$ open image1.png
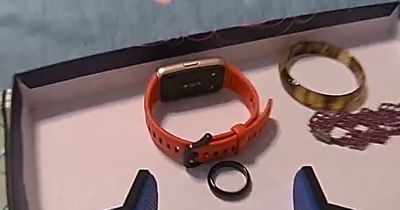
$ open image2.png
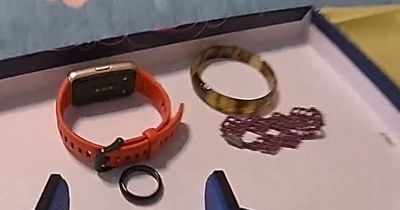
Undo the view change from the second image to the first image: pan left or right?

Right.

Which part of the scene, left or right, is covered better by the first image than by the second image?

Left.

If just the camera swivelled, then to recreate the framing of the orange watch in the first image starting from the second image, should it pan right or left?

Left.

